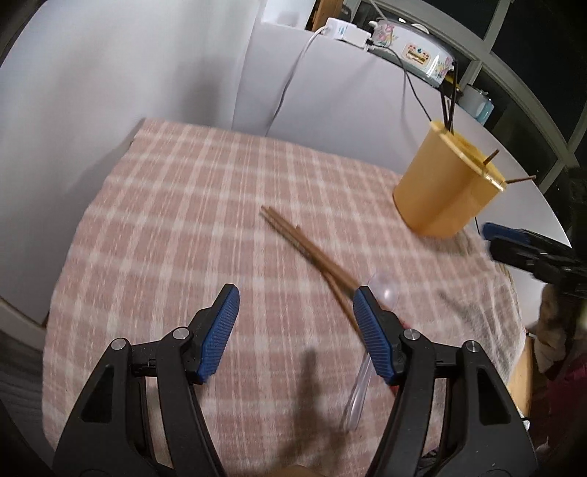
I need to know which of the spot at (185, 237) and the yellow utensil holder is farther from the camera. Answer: the yellow utensil holder
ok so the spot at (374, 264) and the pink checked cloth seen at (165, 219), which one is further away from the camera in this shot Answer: the spot at (374, 264)
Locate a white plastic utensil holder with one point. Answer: not in this picture
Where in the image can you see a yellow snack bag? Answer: yellow snack bag not visible
